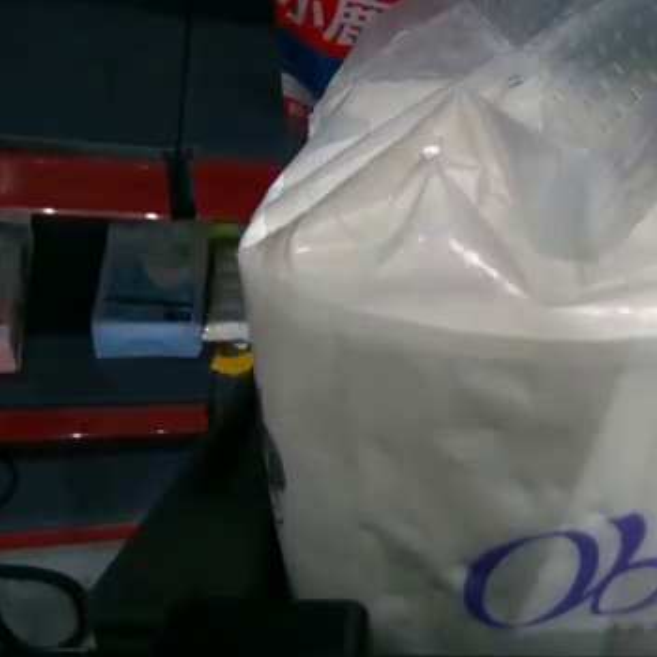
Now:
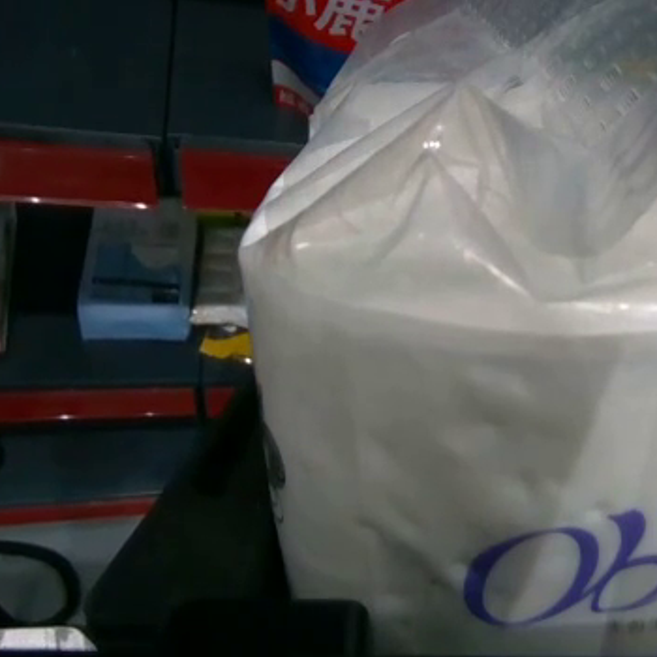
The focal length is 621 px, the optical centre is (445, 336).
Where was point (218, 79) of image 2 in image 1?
[229, 94]
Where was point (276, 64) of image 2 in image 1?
[286, 77]
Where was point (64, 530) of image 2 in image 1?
[78, 554]
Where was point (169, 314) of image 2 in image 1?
[182, 331]
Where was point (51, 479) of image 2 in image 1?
[64, 501]
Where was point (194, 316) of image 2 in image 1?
[206, 333]
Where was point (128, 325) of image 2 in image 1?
[141, 343]
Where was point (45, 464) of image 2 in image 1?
[58, 486]
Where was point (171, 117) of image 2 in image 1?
[184, 129]
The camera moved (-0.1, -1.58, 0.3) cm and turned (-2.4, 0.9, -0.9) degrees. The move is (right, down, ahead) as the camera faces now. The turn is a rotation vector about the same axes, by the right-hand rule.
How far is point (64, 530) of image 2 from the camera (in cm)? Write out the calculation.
Match in image 1: (78, 554)
Lens distortion: small
With the camera's turn undone = (78, 554) rotated by (2.4, -0.9, 0.9) degrees = (67, 521)
Parallax in y = 521 - 530 = -9 px, too small to triangulate
Estimated depth ≈ 104.3 cm
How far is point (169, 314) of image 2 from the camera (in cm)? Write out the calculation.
Match in image 1: (182, 331)
Lens distortion: small
With the camera's turn undone = (182, 331) rotated by (2.4, -0.9, 0.9) degrees = (170, 301)
Parallax in y = 301 - 314 = -13 px
Pixels from centre = 301 - 336 = -35 px
Depth = (focal length * move down - pixels from centre * move ahead) / parallax = (621 * (-1.58) - (-35) * 0.3) / (-13) = (-981.18 - (-10.5)) / (-13) = -970.68 / (-13) = 74.7 cm
